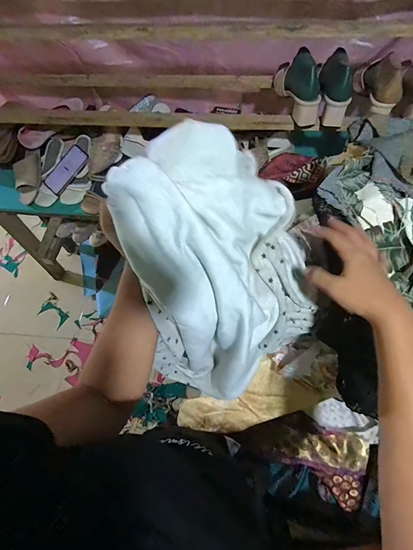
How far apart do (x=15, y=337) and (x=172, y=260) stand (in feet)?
5.004

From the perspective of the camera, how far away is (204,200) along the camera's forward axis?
24.4cm

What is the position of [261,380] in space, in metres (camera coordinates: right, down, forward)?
(0.118, 0.224, 0.659)

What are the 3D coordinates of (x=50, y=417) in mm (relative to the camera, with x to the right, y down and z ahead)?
(-144, 131, 293)

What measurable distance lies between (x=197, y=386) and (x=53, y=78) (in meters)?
0.953

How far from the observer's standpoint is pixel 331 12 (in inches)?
31.23

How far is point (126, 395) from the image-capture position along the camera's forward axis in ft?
1.223

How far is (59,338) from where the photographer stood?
58.38 inches

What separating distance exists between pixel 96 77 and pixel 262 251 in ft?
3.053

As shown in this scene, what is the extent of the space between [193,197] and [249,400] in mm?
536

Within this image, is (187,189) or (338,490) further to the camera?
(338,490)

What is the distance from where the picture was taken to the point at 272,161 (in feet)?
2.712

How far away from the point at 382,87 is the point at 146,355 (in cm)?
74.3

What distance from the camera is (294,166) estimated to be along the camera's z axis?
2.789 feet

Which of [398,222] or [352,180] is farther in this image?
[352,180]

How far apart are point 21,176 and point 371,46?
1.124 meters

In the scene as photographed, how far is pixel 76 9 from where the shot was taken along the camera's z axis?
0.846m

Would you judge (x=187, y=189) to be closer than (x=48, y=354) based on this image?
Yes

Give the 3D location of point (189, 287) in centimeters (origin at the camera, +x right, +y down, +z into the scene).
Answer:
(-1.6, 1.1, 28.6)

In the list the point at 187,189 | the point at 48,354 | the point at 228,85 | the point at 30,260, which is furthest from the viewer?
the point at 30,260

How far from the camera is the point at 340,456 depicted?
623 mm

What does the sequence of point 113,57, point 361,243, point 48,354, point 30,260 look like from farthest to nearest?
point 30,260
point 48,354
point 113,57
point 361,243

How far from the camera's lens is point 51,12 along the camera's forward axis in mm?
823
